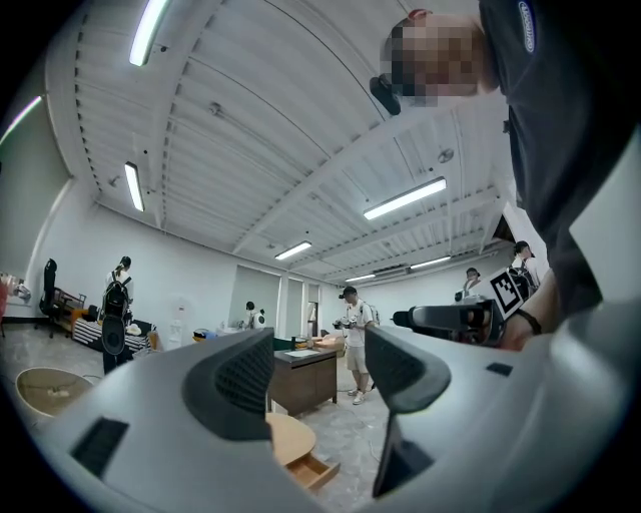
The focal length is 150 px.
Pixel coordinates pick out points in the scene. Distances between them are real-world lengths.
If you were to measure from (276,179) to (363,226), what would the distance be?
183.8 centimetres

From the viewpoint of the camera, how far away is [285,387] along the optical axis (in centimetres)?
121.4

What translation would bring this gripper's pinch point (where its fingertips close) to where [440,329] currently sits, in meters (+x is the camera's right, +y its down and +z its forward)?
(0.139, 0.037, 0.036)

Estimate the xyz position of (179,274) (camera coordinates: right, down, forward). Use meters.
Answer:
(-3.176, 0.427, 2.683)

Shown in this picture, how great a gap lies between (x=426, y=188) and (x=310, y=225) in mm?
2019

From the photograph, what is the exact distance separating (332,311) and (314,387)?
12.817 feet

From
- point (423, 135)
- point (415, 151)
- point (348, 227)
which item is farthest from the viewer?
point (348, 227)

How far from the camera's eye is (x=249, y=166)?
1.669 metres

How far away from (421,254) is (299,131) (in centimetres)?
415.6

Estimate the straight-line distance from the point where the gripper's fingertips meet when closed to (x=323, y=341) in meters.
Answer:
4.782

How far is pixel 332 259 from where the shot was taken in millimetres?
4441

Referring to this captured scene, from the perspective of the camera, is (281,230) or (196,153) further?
(281,230)

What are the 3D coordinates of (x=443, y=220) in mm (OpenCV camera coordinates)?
(2583, -723, 2642)

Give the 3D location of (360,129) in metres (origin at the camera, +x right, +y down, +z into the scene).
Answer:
(0.409, -1.300, 1.278)

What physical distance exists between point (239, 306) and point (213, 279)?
0.968 meters

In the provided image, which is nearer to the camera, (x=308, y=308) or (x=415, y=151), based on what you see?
(x=415, y=151)

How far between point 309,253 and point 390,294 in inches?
124.88

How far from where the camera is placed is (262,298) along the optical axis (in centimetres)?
420.1

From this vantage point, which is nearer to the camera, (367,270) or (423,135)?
(423,135)

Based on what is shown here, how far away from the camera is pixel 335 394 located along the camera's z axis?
5.082 ft

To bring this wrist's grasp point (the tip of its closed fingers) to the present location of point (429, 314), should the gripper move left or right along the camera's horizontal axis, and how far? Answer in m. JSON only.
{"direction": "right", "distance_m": 0.121}

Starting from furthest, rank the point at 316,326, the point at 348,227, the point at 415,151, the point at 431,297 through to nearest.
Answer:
the point at 316,326 > the point at 431,297 > the point at 348,227 > the point at 415,151

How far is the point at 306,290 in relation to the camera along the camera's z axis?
5.170 metres

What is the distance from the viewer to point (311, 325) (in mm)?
4979

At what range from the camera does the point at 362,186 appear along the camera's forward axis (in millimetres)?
2005

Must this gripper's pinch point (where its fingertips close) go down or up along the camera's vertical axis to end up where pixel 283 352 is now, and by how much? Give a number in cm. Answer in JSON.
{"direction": "down", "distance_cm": 112.3}

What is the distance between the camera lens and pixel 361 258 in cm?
440.6
